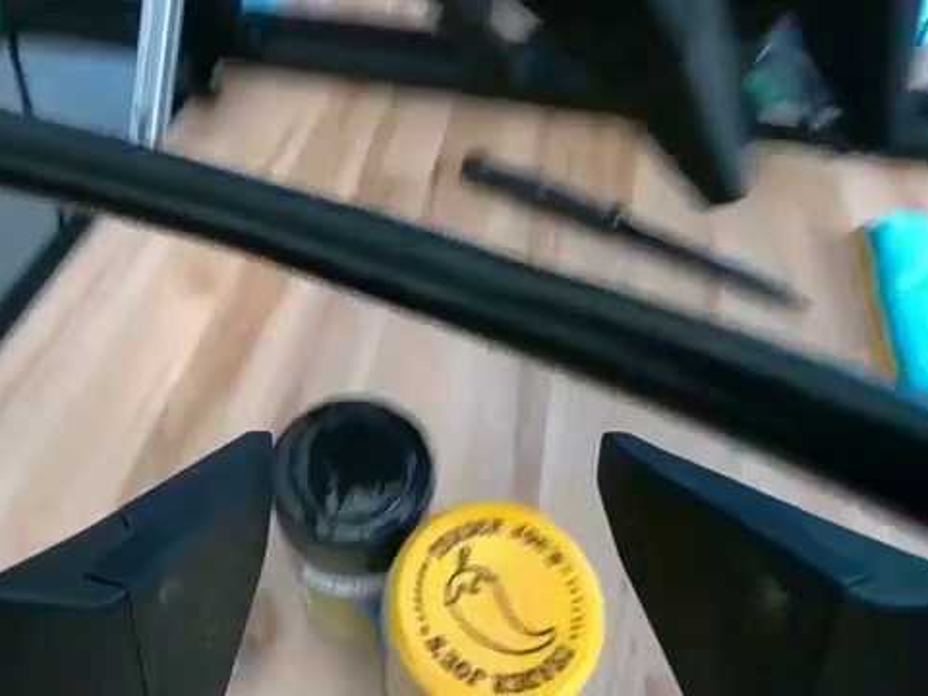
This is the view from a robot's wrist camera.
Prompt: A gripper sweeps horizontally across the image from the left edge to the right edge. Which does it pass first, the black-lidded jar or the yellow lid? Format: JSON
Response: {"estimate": "the black-lidded jar"}

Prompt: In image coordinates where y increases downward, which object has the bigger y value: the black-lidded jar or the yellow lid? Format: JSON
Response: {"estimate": "the yellow lid"}

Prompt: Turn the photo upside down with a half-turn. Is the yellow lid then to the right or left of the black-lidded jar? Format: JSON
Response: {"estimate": "left"}

